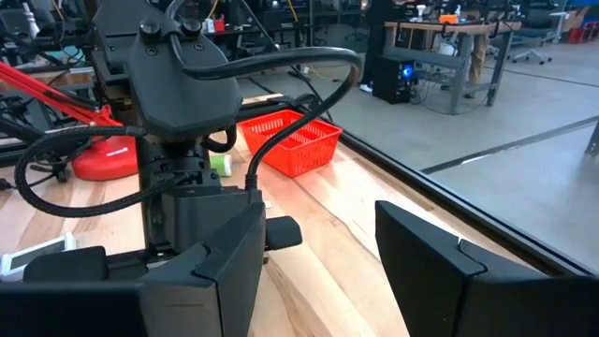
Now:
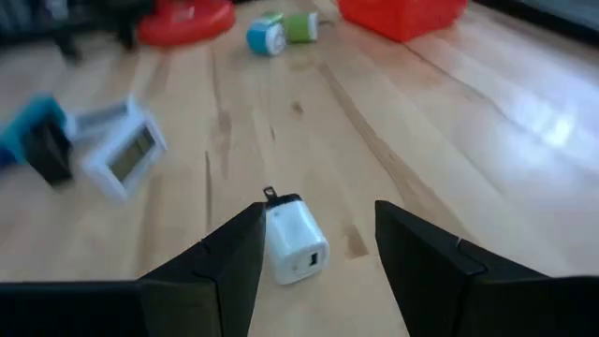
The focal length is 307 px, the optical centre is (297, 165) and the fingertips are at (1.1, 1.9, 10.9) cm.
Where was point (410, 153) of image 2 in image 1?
[292, 271]
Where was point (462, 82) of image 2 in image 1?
[329, 210]
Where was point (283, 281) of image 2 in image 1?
out of view
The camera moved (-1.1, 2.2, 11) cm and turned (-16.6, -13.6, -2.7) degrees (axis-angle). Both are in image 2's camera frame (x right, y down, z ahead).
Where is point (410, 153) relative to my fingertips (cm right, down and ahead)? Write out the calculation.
Match in image 1: (292, 271)
Lens distortion: small
With the camera's turn undone = (292, 271) rotated by (16.6, 13.6, 2.7) degrees = (362, 180)
Parallax in x = 362 − 410 = -48 px
Pixels from centre = 362 − 297 = 65 px
Depth = (focal length × move right − pixels from centre × move ahead) / parallax = (307 × (-1.1) − 65 × 11) / (-48) = (-337.7 − 715) / (-48) = -1052.7 / (-48) = 21.9 cm
Right of the camera = (x − centre x) × depth / focal length = (410 − 297) × 21.9 / 307 = 8.1 cm
Down from the camera = (y − centre y) × depth / focal length = (153 − 165) × 21.9 / 307 = -0.9 cm
Offset = (right, down, depth) − fingertips = (8.1, -0.9, 21.9) − (1.1, 1.9, 10.9) = (7.0, -2.8, 11.0) cm
Would the fingertips close on that exact spot? no
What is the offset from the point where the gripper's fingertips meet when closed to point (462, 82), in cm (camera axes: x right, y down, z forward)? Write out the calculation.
Match in image 1: (329, 210)
Lens distortion: small
With the camera's turn undone = (329, 210) rotated by (16.6, 13.6, 2.7) degrees = (406, 123)
Parallax in x = 406 − 462 = -56 px
Pixels from centre = 406 − 297 = 109 px
Depth = (focal length × move right − pixels from centre × move ahead) / parallax = (307 × (-1.1) − 109 × 11) / (-56) = (-337.7 − 1199) / (-56) = -1536.7 / (-56) = 27.4 cm
Right of the camera ≈ 14.9 cm
Down from the camera ≈ -7.5 cm
Offset = (right, down, depth) − fingertips = (14.9, -7.5, 27.4) − (1.1, 1.9, 10.9) = (13.8, -9.4, 16.5) cm
Would the fingertips close on that exact spot? no
